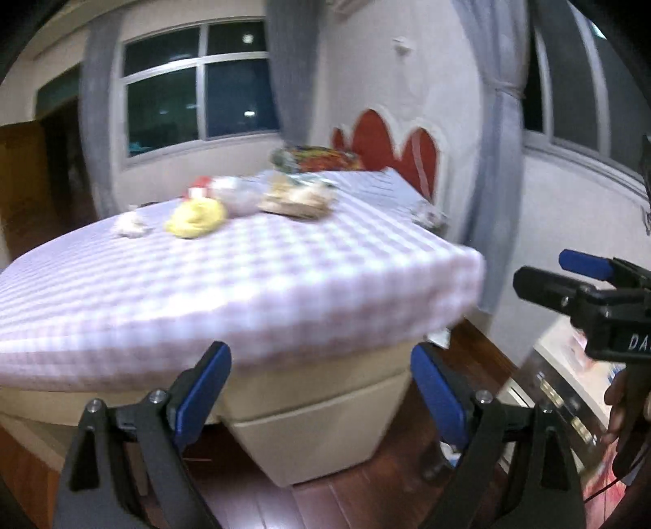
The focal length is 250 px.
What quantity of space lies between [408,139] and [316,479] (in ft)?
5.315

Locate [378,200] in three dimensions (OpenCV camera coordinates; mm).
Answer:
(293, -356, 1347)

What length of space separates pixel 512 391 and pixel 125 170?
3.015m

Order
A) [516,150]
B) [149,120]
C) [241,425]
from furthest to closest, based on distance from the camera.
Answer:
[149,120] > [516,150] > [241,425]

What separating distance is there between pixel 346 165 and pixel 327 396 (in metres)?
1.646

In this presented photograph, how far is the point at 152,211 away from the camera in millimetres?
497

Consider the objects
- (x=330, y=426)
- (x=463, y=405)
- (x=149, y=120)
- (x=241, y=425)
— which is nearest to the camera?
(x=463, y=405)

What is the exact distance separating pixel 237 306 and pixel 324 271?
0.081m

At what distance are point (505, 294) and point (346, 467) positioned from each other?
93.4 cm

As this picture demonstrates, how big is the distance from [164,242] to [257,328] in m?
0.217

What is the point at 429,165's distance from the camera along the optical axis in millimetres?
1134

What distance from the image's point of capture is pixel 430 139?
1084 mm

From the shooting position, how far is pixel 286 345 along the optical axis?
0.680 feet

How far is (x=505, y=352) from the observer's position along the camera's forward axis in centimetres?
89.0

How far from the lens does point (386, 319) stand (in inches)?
9.50

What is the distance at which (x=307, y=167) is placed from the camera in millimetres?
1666

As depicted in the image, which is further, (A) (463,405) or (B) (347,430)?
(B) (347,430)

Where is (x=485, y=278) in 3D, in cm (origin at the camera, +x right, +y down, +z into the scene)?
(60.5, 4.7, 80.5)

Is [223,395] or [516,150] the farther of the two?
[516,150]

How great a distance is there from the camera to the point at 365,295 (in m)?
0.223

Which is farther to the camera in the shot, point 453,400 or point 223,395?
point 223,395

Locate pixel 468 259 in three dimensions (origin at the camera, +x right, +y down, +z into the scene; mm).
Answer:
(171, -7, 263)

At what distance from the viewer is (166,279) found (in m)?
0.213
